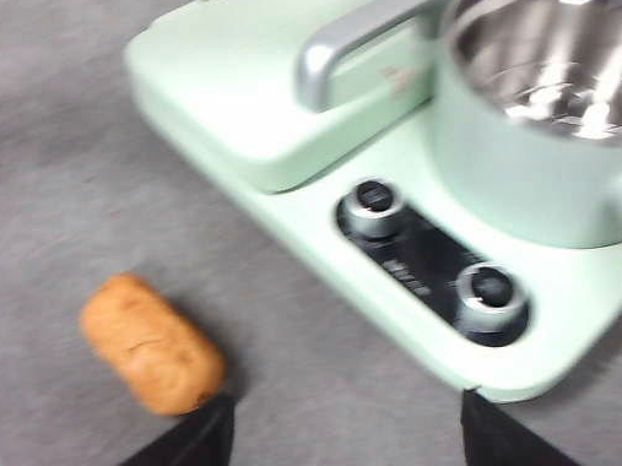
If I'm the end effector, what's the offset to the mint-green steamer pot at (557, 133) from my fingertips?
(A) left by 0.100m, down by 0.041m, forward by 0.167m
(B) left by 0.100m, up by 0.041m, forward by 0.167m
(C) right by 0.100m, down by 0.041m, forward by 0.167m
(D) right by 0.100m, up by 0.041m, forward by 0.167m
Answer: D
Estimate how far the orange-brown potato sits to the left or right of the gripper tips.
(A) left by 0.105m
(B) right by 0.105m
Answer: A
